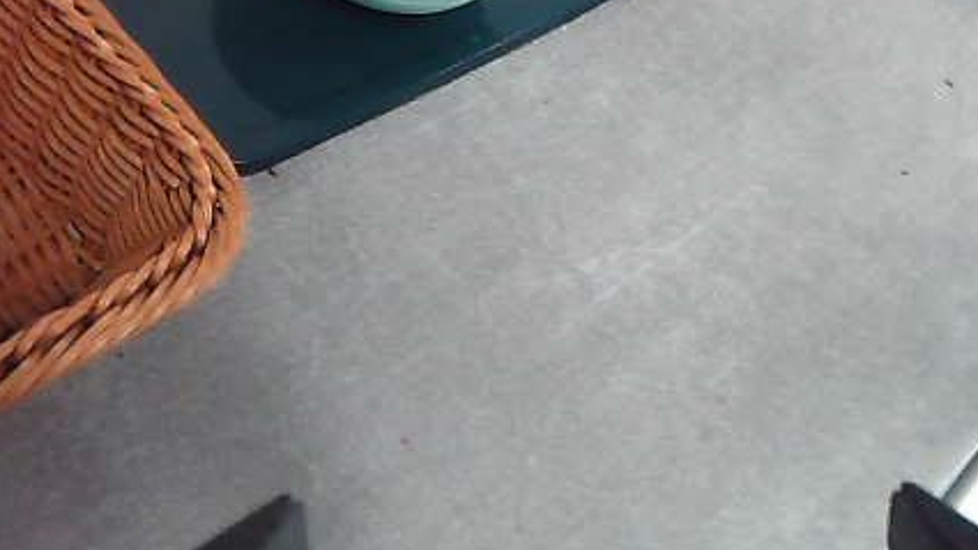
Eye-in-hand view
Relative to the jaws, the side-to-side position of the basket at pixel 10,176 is 7in to the left.
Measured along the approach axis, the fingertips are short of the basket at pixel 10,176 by 9in.
